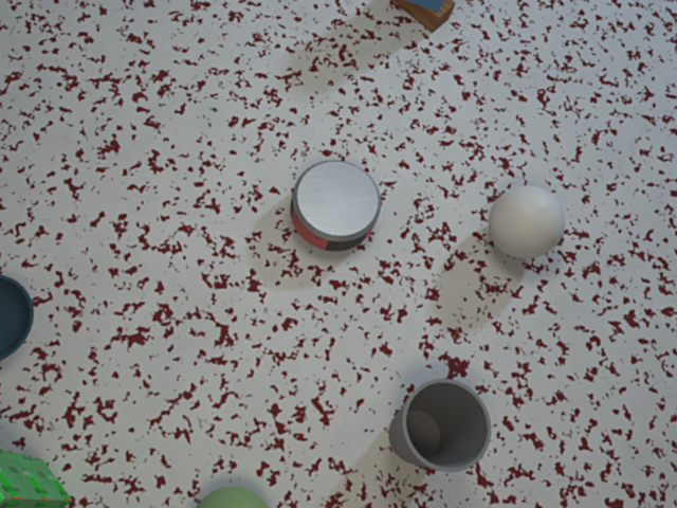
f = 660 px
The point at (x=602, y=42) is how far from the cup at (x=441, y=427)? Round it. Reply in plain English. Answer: That's roughly 50 cm.
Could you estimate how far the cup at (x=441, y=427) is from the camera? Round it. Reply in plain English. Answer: The cup at (x=441, y=427) sits about 58 cm away.
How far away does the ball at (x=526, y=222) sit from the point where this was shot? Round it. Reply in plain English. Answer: That's 61 cm.
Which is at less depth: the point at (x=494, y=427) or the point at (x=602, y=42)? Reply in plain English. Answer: The point at (x=494, y=427), I think.
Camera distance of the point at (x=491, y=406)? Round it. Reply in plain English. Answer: Its depth is about 61 cm.
